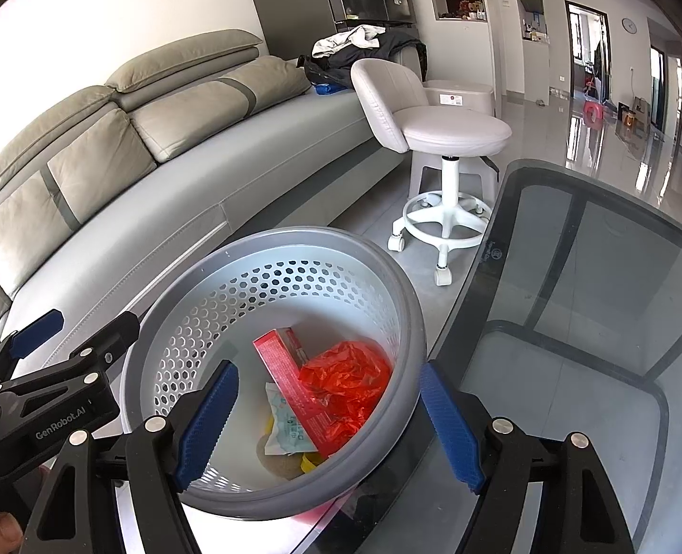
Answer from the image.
What's the camera depth reading for the point at column 206, row 107 in centimetres?
Answer:
84.8
depth from camera for the point at column 322, row 228
Report lengths in centimetres.
Answer:
27.7
Find the distance between the point at column 572, row 309 and the camera. Report lengths in centimetres.
Answer:
20.1
How far is the point at column 407, row 284 from me, looking through this camera in centimetres?
Answer:
20.4
Looking at this photo, what's the depth of the point at column 275, row 326 in centimetres?
Answer:
36.2
